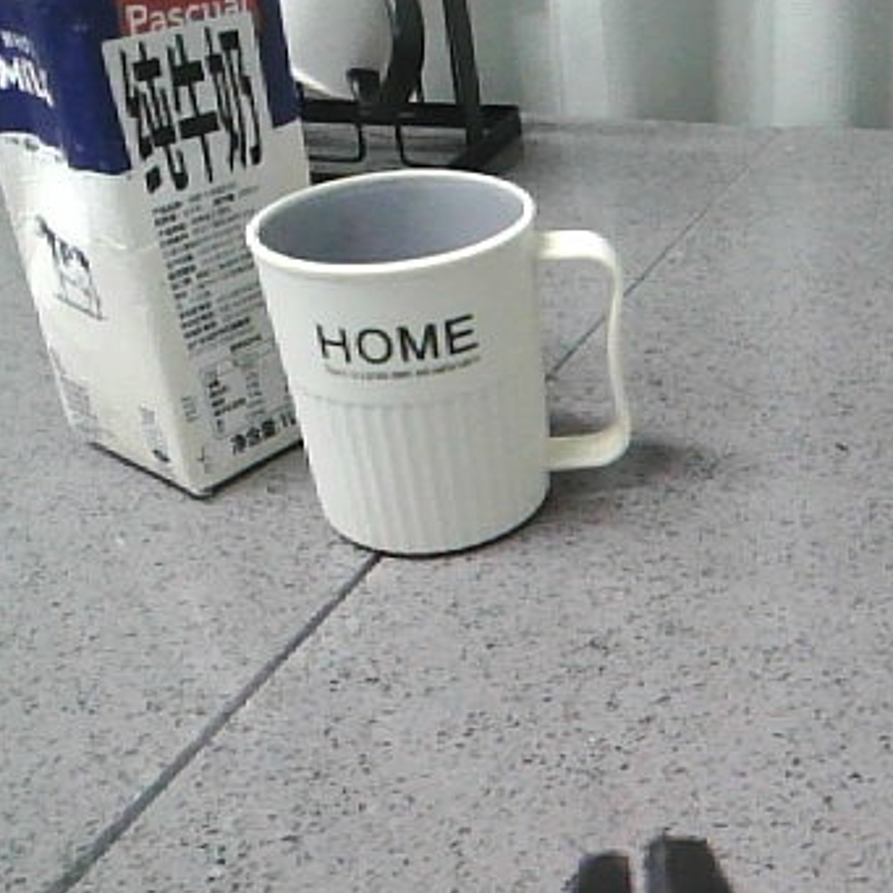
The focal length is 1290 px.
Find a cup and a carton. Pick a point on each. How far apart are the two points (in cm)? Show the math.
Cup: pixel (396, 273), depth ≈ 34.6 cm
Carton: pixel (140, 116), depth ≈ 37.2 cm
Difference across the image ≈ 9.3 cm
Depth difference = 37.2 - 34.6 = 2.6 cm
Distance = sqrt(difference across the image^2 + depth difference^2) = sqrt(9.3^2 + 2.6^2) = 9.7 cm
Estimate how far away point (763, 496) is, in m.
0.42
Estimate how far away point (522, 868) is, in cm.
29.8
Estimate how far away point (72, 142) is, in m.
0.37
